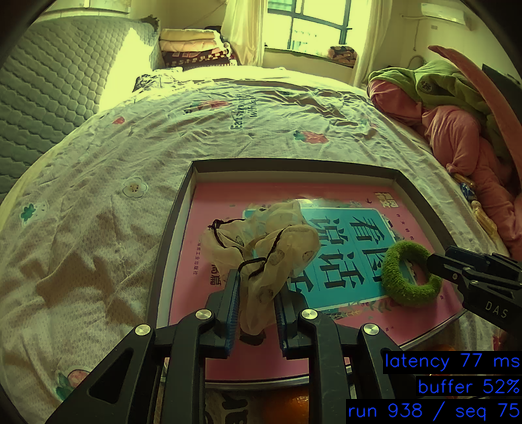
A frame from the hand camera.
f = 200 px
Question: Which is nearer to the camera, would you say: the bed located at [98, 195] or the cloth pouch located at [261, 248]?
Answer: The cloth pouch is in front.

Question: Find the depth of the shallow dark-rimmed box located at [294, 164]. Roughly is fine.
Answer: 245 mm.

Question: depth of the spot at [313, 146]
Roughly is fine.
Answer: Maybe 333 mm.

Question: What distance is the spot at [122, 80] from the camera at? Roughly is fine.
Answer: I'd estimate 669 mm.

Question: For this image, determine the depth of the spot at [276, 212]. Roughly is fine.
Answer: Roughly 133 mm.

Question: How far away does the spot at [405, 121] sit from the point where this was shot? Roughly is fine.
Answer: I'd say 612 mm.

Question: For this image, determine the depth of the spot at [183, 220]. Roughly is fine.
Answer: 191 mm from the camera.

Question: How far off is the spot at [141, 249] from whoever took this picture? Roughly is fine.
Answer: The camera is 170 mm from the spot at [141, 249].

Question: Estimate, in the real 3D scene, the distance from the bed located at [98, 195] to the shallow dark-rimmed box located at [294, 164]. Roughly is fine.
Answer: Best guess: 259 mm.

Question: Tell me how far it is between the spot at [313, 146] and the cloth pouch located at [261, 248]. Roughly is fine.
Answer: Roughly 282 mm in a straight line.

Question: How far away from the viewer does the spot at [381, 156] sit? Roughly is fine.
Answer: Maybe 348 mm.

